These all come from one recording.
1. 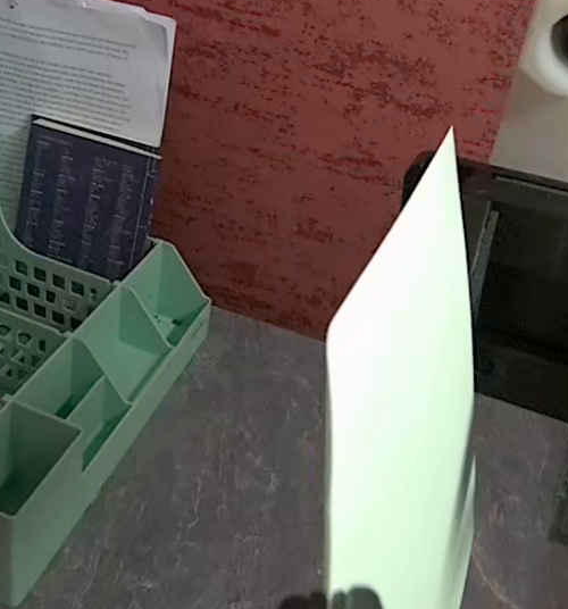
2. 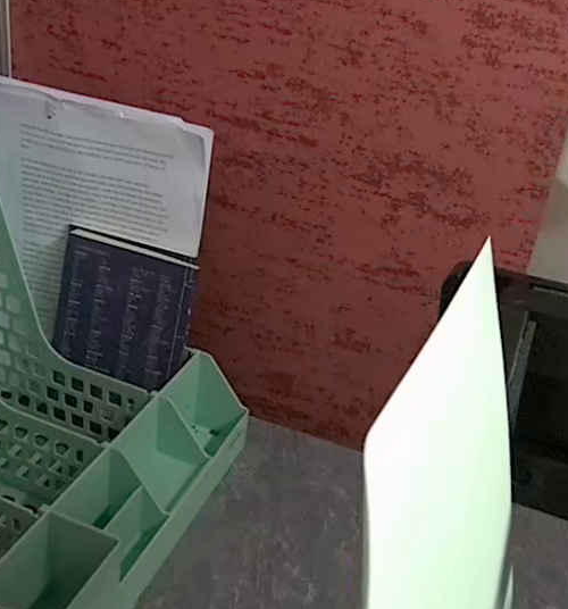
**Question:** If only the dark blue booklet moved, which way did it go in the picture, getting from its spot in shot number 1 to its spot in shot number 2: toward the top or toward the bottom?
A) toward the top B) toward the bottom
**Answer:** B) toward the bottom

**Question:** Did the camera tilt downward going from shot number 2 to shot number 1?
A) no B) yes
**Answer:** B) yes

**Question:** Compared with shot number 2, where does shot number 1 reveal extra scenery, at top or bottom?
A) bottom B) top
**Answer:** A) bottom

